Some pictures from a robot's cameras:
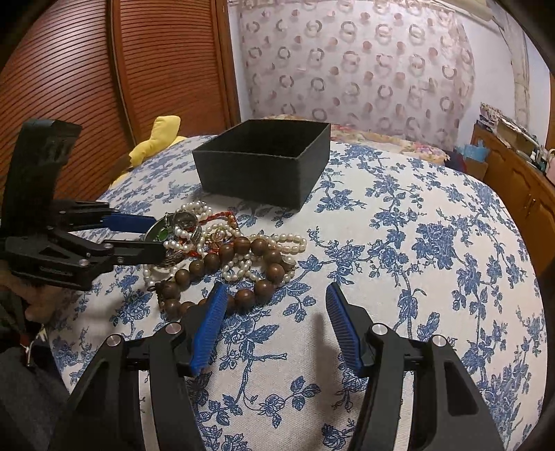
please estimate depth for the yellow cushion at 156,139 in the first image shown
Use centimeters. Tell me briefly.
Around 58.6 centimeters.
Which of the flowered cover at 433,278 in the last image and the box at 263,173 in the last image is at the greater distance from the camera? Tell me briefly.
Looks like the box.
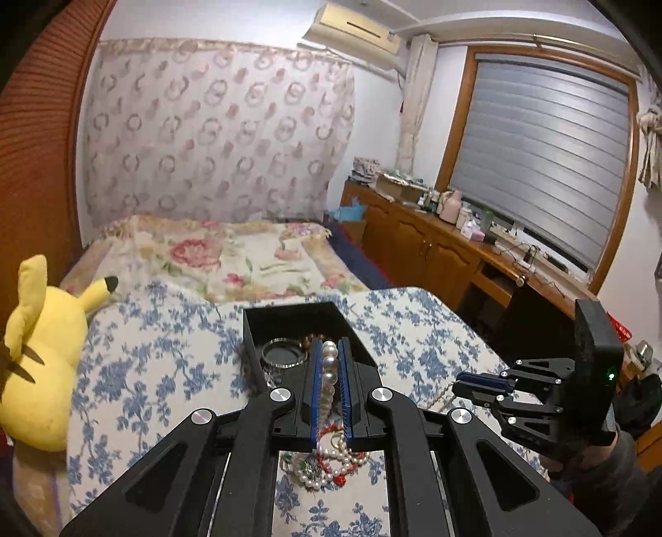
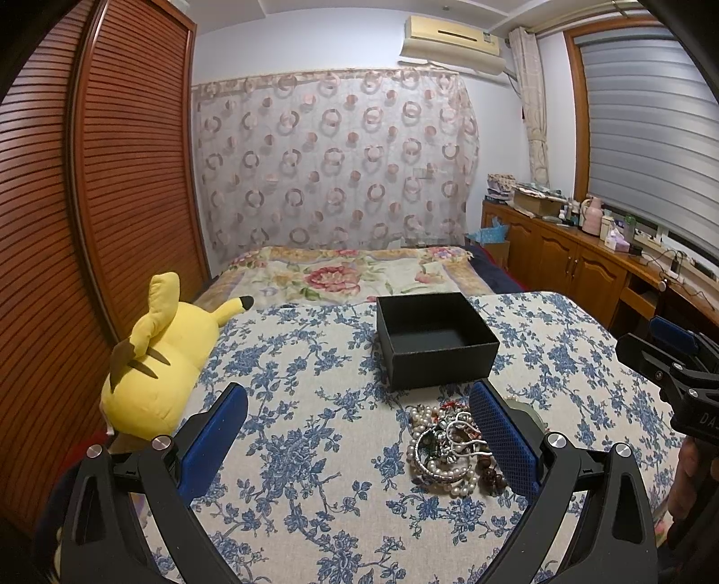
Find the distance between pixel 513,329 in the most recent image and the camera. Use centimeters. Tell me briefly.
I'd say 39.6 centimeters.
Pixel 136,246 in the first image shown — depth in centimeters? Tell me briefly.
I'd say 13.4 centimeters.
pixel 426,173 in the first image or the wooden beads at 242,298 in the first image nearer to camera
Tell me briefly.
The wooden beads at 242,298 in the first image, I think.
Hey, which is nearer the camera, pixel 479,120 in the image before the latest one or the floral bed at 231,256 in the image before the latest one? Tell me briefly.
It's the floral bed at 231,256 in the image before the latest one.
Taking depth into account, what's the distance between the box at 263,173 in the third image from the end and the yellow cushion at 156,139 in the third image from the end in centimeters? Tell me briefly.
About 61.3 centimeters.
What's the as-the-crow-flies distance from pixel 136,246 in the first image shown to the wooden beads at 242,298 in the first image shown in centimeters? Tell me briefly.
Best guess: 8.8 centimeters.
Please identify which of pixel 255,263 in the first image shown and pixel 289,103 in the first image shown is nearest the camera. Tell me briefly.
Pixel 255,263 in the first image shown, by the look of it.
